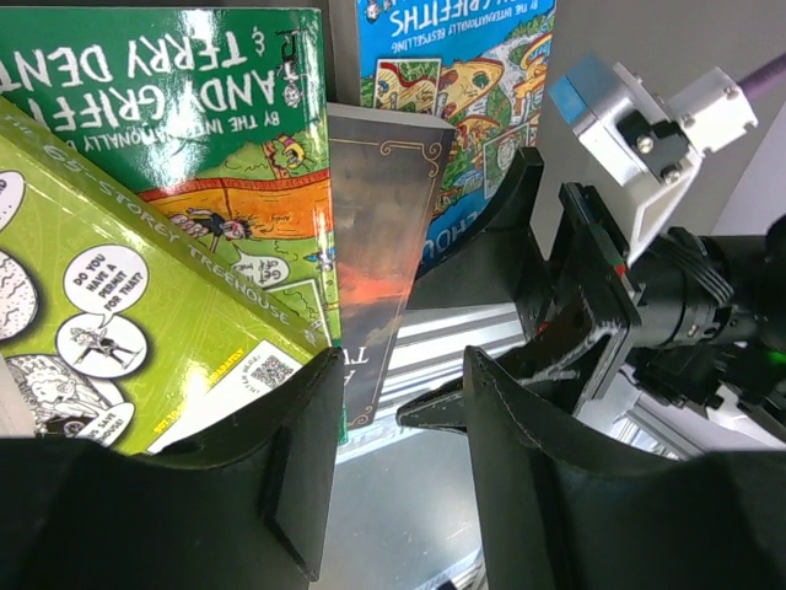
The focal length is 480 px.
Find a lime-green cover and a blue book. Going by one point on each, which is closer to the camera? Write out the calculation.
Lime-green cover: pixel (127, 322), depth ≈ 15.9 cm
Blue book: pixel (464, 62), depth ≈ 24.0 cm
Compare the depths: 15.9 < 24.0
Answer: lime-green cover
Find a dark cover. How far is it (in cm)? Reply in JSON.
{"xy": [386, 162], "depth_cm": 21.7}
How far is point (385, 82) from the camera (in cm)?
21.9
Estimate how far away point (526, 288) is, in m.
0.286
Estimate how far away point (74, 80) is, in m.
0.137
